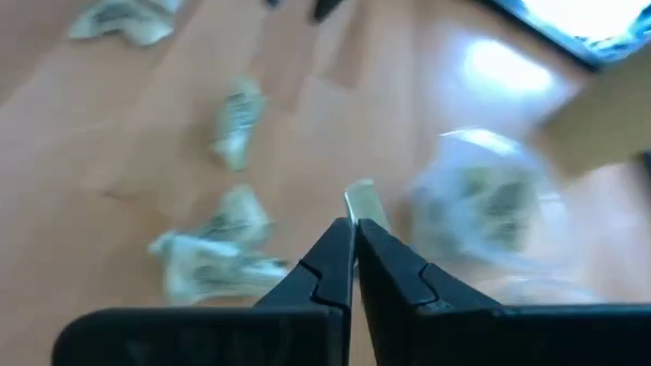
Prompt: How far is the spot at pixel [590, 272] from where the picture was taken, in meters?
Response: ~0.287m

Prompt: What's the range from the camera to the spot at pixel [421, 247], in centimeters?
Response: ~21.4cm

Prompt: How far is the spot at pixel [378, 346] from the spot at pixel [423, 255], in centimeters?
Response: ~13.9cm

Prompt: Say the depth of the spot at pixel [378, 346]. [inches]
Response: ~3.3in

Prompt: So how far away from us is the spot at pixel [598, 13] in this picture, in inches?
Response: ~24.9in

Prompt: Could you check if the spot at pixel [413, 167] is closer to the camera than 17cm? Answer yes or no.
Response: no

